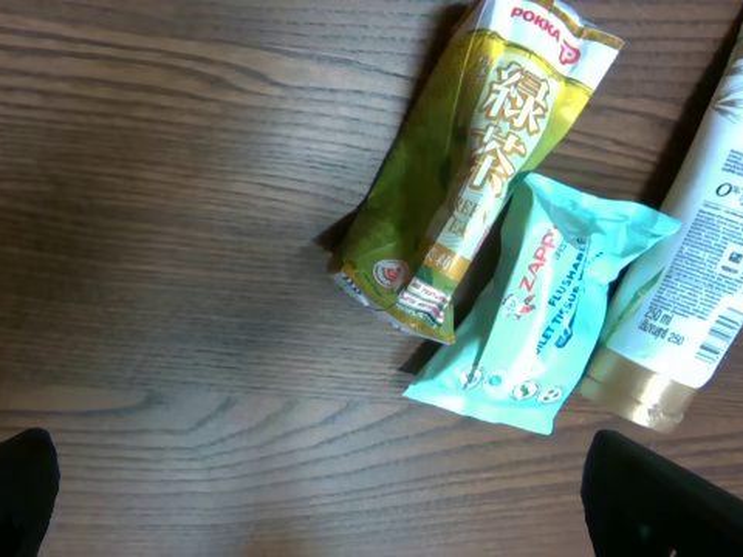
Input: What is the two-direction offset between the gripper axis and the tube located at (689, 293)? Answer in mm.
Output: 165 to the right; 28 down
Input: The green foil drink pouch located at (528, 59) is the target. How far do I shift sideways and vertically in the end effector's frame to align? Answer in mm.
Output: 75 to the right; 65 up
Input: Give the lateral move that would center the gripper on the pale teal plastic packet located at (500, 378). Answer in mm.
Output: 88 to the right
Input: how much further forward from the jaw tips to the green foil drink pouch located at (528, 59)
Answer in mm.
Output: 117
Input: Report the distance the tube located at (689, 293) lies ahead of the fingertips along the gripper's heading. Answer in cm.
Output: 12.2
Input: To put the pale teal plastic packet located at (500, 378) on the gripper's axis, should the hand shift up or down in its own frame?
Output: down
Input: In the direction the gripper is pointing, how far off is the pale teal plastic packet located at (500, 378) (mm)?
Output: 118
